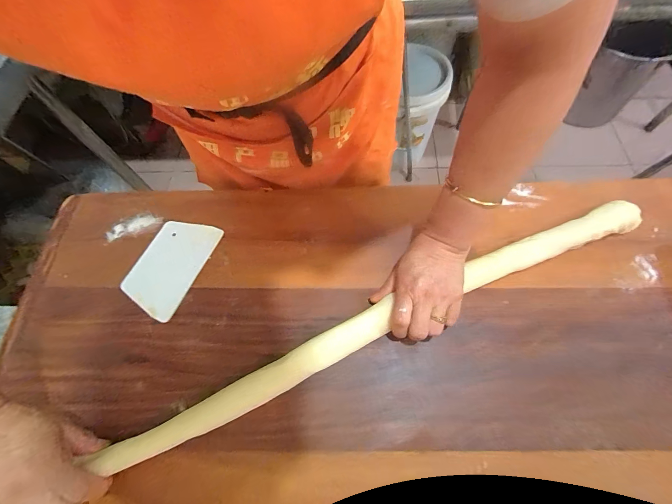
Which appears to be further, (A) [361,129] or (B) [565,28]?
(A) [361,129]

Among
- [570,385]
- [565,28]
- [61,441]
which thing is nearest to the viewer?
[565,28]

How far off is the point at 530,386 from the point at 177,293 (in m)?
0.476

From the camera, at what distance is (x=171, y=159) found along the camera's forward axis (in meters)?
1.395

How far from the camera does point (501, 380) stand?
0.358 meters

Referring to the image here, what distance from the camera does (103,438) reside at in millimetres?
348

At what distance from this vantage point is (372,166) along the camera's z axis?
0.517 meters

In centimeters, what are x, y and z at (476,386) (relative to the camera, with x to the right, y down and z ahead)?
(16.9, 16.1, 35.7)

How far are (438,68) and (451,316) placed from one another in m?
0.982

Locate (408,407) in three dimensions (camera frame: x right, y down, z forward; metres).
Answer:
(0.086, 0.183, 0.351)

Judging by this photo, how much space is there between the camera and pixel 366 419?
34.8cm

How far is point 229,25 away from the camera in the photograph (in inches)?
5.10

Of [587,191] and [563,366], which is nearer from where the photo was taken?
[563,366]

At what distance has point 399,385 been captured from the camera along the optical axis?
36.2cm

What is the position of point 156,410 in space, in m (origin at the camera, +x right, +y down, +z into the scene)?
(-0.217, 0.192, 0.359)

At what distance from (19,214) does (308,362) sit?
4.141 ft

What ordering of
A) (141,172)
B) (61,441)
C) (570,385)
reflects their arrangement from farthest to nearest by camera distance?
(141,172)
(570,385)
(61,441)

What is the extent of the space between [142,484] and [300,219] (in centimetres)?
37.5

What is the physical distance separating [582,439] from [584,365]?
8.1 centimetres

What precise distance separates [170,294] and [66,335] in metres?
0.145

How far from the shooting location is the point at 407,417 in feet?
1.137

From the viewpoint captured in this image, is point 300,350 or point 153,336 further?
point 153,336

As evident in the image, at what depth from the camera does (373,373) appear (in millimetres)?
370
